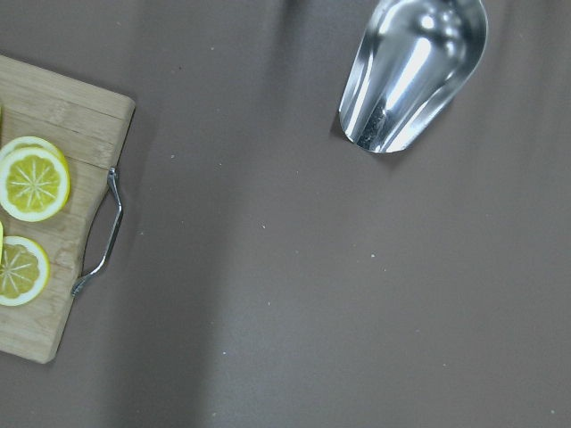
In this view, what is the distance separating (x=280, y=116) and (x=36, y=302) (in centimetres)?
26.7

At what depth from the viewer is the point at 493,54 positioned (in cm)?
38.3

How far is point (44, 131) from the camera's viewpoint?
0.350 metres

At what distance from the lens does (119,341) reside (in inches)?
14.61

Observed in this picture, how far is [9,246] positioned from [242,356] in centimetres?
22.0

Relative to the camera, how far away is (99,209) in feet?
1.206

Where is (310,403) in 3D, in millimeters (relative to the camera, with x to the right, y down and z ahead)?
(21, 175, 379)

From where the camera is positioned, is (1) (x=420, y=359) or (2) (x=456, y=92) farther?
(1) (x=420, y=359)

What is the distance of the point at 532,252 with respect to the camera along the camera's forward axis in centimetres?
38.7

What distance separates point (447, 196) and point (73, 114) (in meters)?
0.339

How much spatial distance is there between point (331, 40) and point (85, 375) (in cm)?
37.7

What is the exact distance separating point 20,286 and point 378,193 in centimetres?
32.0

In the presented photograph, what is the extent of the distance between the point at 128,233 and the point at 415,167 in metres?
0.268

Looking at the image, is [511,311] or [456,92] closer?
[456,92]

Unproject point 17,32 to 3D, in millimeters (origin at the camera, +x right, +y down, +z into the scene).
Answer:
(-240, -161, 365)

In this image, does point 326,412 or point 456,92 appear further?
point 326,412

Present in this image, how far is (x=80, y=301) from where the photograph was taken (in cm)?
36.9

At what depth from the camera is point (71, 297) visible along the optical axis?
0.359 meters

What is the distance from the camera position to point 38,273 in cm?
34.7

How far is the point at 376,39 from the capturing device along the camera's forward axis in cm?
35.1

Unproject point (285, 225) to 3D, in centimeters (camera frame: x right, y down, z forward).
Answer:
(-0.1, 1.1, 37.7)
